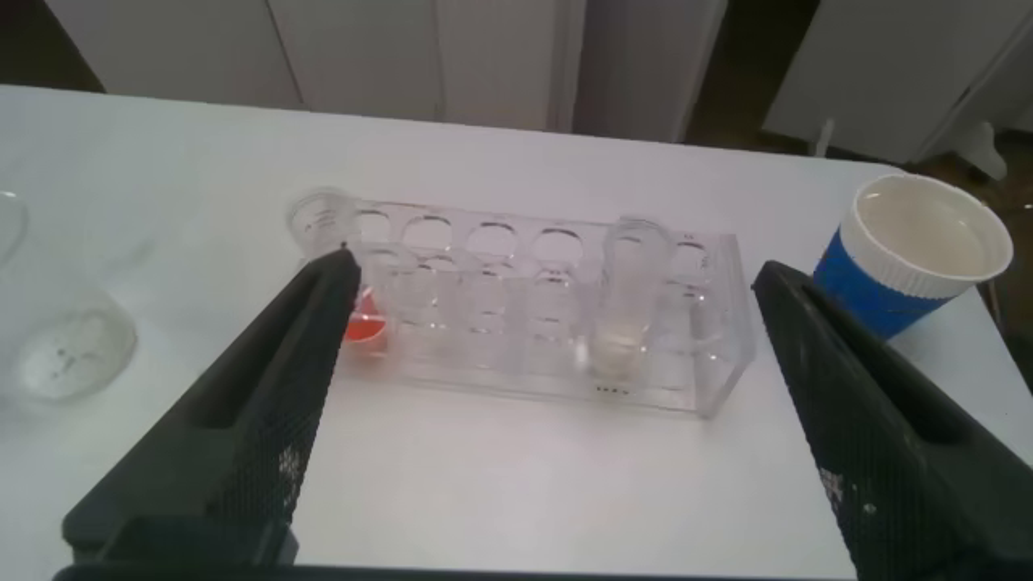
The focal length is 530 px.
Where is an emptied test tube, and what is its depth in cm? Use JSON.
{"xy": [636, 247], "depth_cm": 22.9}
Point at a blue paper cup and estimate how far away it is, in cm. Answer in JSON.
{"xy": [920, 244], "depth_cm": 28.3}
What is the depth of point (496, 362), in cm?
31.0
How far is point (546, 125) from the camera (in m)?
1.033
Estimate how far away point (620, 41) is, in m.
1.078
